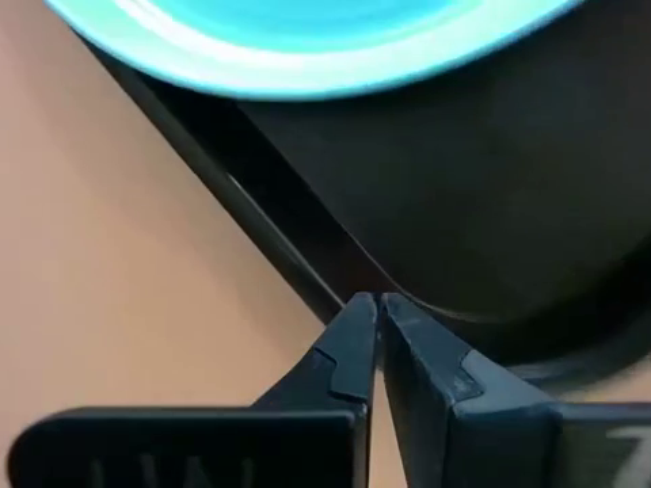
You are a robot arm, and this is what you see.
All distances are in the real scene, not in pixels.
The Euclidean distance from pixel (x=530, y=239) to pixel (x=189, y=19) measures 6.5 in.
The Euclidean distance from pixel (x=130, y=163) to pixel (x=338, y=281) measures 4.5 in.
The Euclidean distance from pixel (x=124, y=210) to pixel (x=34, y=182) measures 2.1 in.
